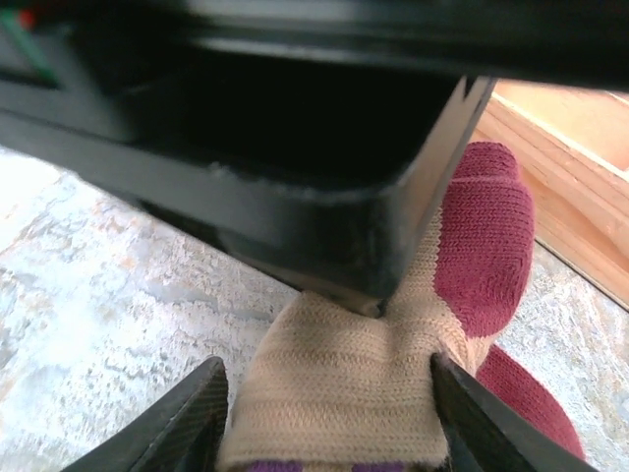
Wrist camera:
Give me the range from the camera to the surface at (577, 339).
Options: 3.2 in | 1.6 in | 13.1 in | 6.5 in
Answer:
6.5 in
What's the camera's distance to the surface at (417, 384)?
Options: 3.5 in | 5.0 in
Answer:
3.5 in
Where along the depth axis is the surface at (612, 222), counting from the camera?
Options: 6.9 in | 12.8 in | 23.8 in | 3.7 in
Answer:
6.9 in
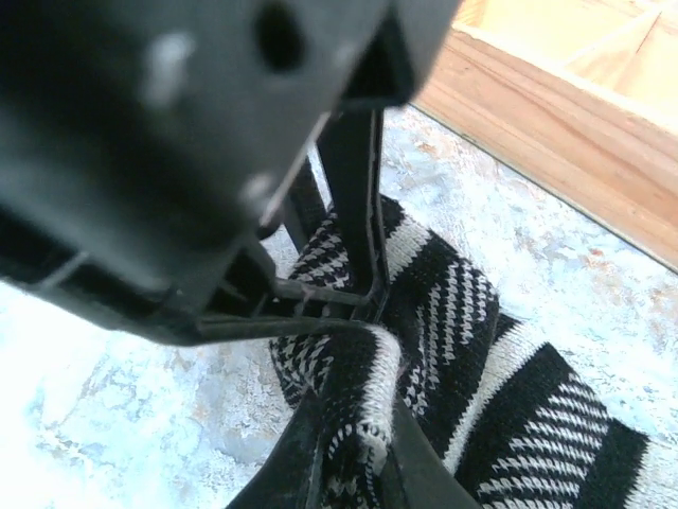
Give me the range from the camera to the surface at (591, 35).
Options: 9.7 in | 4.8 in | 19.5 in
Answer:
9.7 in
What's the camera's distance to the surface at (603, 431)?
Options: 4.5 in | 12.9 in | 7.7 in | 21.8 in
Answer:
4.5 in
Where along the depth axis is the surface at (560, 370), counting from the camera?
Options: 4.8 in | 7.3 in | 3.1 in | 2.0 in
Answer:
4.8 in
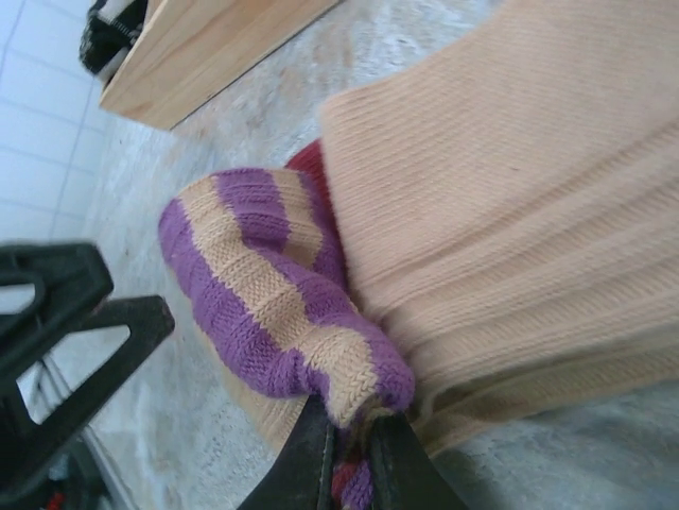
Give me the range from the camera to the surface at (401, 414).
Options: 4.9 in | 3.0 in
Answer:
3.0 in
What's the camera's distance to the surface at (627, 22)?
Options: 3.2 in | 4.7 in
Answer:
3.2 in
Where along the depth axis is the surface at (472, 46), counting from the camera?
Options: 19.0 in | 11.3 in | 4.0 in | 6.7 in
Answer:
4.0 in
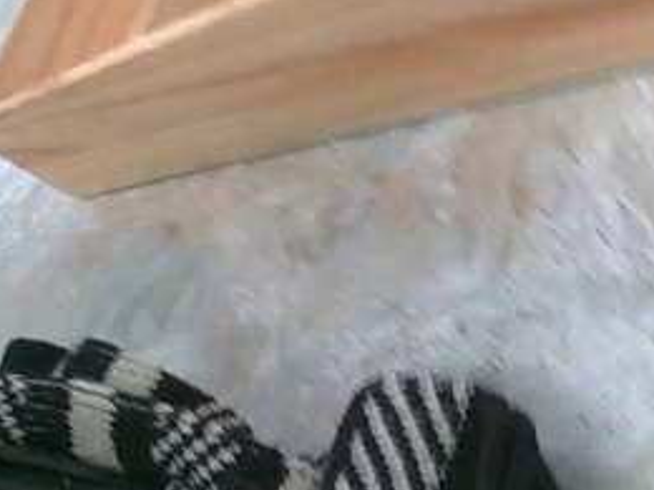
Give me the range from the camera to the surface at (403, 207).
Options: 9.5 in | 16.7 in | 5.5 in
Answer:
9.5 in
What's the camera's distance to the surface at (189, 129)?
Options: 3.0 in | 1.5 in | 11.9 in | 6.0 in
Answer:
11.9 in
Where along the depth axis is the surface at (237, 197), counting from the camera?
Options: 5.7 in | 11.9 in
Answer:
11.9 in
